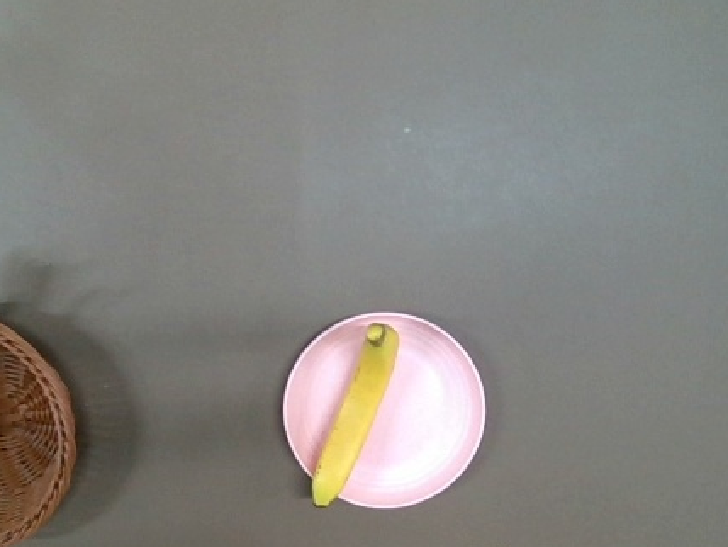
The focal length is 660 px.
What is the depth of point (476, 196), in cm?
63.0
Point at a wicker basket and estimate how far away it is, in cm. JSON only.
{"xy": [21, 459], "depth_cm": 67.7}
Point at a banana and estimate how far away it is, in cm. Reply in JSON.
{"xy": [364, 398], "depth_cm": 61.6}
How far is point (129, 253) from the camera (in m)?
0.654
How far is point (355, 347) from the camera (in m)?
0.644
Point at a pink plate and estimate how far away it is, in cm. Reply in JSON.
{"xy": [431, 415], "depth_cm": 65.0}
